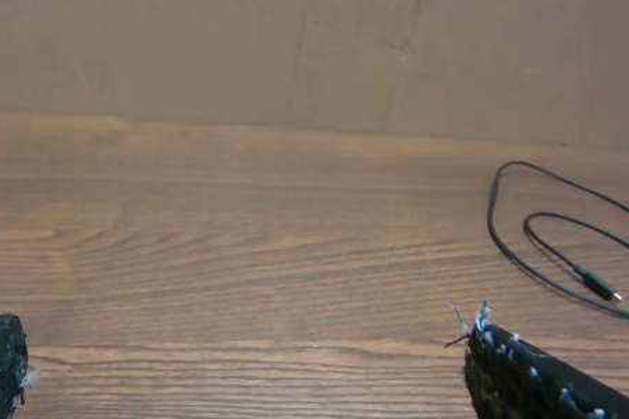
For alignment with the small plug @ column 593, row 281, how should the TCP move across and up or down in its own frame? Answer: It's 0.302 m to the right and 0.181 m down.
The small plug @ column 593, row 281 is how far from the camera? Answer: Around 0.396 m.
